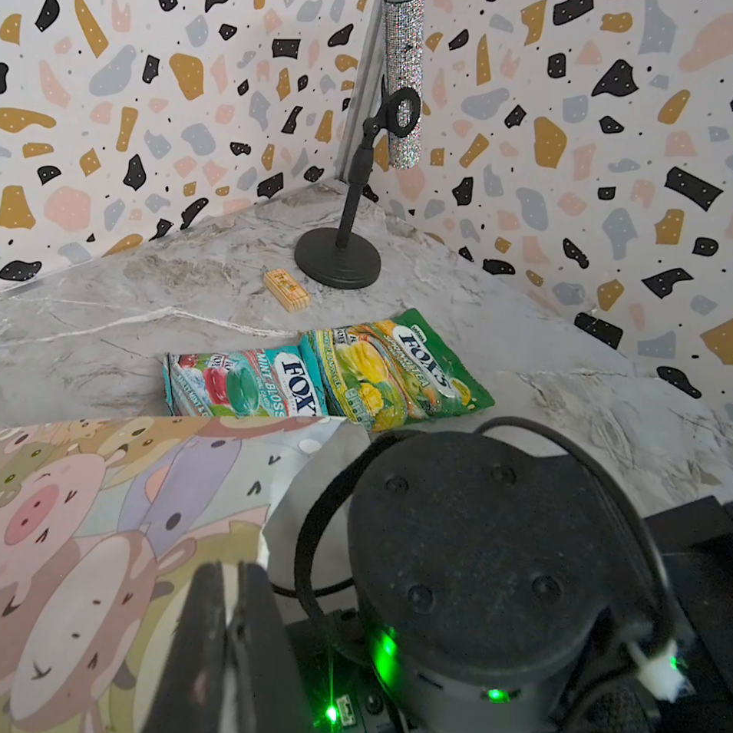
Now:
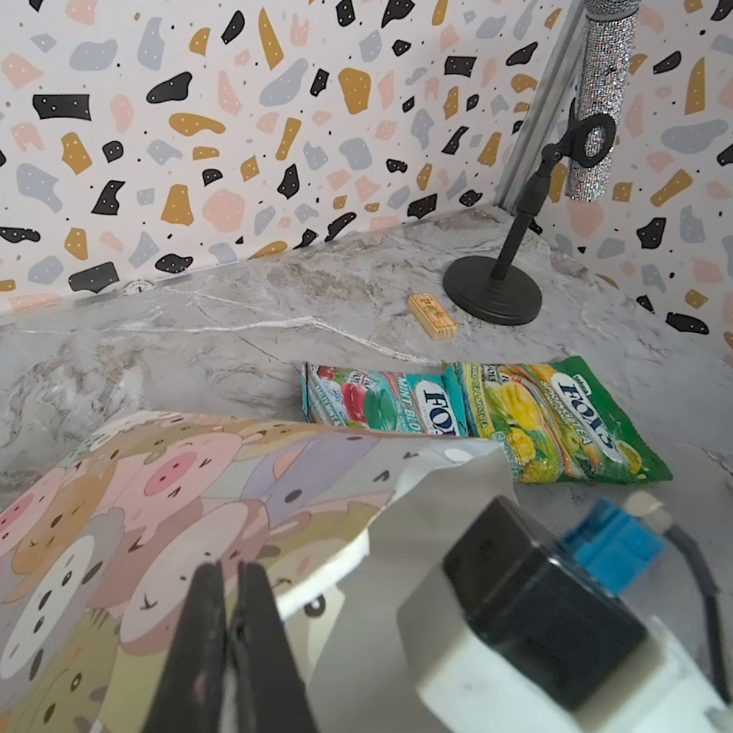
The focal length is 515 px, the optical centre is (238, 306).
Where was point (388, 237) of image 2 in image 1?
[241, 219]
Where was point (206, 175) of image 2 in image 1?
[42, 173]
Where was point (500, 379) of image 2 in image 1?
[348, 340]
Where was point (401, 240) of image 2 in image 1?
[253, 220]
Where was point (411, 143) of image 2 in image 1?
[250, 125]
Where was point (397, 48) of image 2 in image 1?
[224, 32]
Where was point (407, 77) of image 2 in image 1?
[238, 61]
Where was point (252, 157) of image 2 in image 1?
[90, 150]
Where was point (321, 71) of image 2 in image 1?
[151, 57]
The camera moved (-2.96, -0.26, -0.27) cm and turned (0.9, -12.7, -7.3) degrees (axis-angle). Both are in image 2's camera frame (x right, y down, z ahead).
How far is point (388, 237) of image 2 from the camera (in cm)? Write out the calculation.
In image 1: (241, 219)
Lens distortion: small
Corrected for the turn = (241, 219) rotated by (-0.9, 12.7, 7.3) degrees = (368, 233)
Parallax in x = 368 - 388 = -20 px
Pixels from centre = 368 - 238 = 130 px
Depth = (focal length * move right - pixels from centre * move ahead) / parallax = (515 * (-2.96) - 130 * (-0.27)) / (-20) = (-1524.4 - (-35.1)) / (-20) = -1489.3 / (-20) = 74.5 cm
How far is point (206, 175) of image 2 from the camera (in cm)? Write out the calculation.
In image 1: (42, 173)
Lens distortion: small, but non-square pixels can throw off triangulation
Depth by eye ≈ 60.4 cm
